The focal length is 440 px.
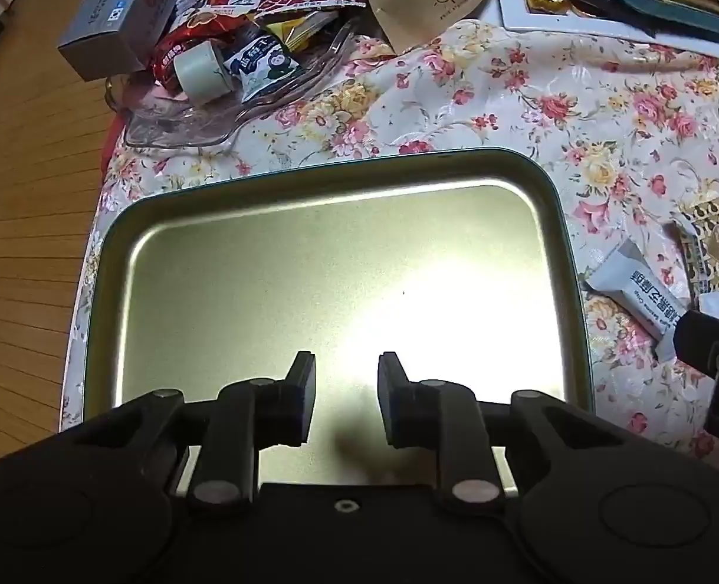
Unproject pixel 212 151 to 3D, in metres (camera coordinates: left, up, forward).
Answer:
(0.109, 0.103, 0.302)

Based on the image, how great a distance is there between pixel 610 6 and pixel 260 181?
31.2cm

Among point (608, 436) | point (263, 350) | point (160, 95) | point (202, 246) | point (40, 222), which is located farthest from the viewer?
point (40, 222)

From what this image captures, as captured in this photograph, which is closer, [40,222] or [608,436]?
[608,436]

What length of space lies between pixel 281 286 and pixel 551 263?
0.169 metres

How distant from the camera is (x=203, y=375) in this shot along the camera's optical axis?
27.3 centimetres

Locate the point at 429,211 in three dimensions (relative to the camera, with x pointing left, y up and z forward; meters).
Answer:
(-0.044, 0.051, 0.273)

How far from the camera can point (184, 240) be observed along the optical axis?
11.88 inches

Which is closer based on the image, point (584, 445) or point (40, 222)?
point (584, 445)

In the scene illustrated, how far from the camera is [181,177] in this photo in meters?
0.308

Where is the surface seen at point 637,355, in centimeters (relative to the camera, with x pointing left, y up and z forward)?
(-16.9, -4.2, 22.8)

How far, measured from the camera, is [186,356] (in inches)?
10.94

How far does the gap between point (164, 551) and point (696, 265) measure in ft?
0.980

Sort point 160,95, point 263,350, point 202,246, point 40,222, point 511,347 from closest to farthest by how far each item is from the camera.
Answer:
point 511,347, point 263,350, point 202,246, point 160,95, point 40,222

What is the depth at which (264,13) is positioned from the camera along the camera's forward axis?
27.9cm

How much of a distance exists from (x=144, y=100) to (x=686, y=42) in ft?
1.581

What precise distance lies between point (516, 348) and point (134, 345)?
0.835 ft

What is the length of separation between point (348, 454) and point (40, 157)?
1063 mm

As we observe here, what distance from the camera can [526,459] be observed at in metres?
0.080

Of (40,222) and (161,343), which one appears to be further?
(40,222)

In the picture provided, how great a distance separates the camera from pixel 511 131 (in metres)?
0.277

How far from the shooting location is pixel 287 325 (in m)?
0.273

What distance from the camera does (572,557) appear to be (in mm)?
45
